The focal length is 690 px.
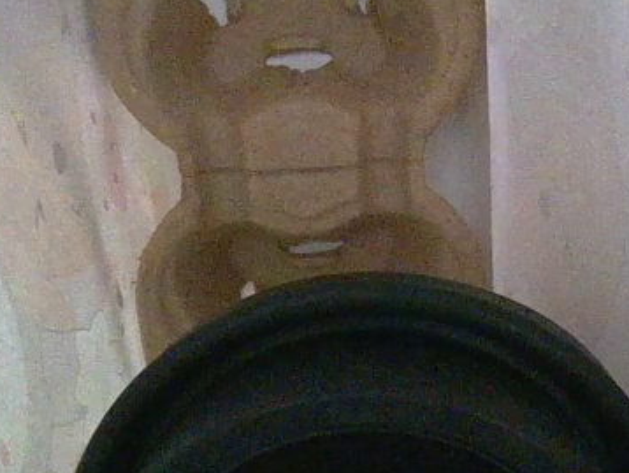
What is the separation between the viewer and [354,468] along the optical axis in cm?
7.5

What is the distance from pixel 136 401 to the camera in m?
0.089

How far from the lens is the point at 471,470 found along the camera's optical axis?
73 millimetres

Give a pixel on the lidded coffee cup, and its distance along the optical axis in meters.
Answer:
(369, 454), 0.074 meters

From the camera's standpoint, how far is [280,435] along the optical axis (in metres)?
0.074

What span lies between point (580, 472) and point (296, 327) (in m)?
0.037

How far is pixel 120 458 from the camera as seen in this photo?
9.1 cm

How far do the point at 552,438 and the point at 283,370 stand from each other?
0.032m

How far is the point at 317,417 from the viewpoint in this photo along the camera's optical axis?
0.074 meters

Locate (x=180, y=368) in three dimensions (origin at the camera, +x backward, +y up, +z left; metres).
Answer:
(-0.088, -0.017, 0.017)

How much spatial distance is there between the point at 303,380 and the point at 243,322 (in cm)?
1.3

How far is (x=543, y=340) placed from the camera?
84 millimetres

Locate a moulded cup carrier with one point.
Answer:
[310, 153]

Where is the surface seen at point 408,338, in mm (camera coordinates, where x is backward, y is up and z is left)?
(-85, -13, -12)

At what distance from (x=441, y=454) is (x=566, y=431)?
1.8 centimetres

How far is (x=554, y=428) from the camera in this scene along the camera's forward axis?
0.077m
